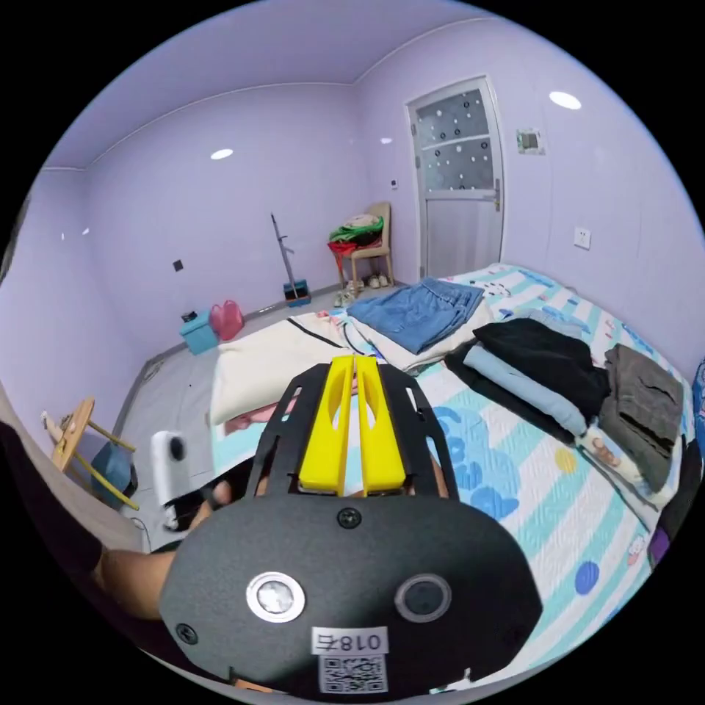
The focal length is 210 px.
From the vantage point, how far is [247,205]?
140.1 cm

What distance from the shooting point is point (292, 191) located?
150.7cm

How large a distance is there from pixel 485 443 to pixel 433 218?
5.541 feet

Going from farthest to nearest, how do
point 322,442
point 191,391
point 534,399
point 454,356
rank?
1. point 191,391
2. point 454,356
3. point 534,399
4. point 322,442

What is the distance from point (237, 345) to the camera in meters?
0.47

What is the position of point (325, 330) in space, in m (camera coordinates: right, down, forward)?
(-0.075, -0.072, 0.499)

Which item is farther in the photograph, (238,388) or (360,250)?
(360,250)

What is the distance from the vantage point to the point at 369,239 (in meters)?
1.77

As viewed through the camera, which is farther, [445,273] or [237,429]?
[445,273]

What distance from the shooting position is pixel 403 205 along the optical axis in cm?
152.6

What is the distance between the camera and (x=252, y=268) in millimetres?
1735

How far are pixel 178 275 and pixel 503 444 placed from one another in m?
2.39

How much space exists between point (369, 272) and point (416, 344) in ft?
6.60

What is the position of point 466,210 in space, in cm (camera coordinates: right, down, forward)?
(73.7, -99.6, 105.5)

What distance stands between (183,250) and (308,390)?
220.2 centimetres

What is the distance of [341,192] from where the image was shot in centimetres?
169.5

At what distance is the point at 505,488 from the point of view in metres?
0.21

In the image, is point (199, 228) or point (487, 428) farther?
point (199, 228)

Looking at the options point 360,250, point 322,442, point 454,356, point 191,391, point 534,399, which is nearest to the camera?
point 322,442

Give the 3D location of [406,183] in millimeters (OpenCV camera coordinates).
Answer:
(429, -1502, 1367)

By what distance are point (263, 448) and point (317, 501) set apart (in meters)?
0.03

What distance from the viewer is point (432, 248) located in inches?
59.95

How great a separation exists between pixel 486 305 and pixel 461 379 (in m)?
0.24
